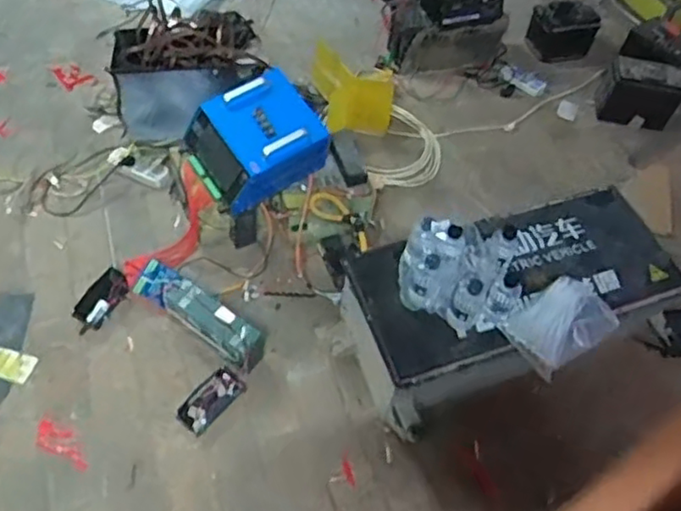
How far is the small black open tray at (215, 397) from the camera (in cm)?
149.0
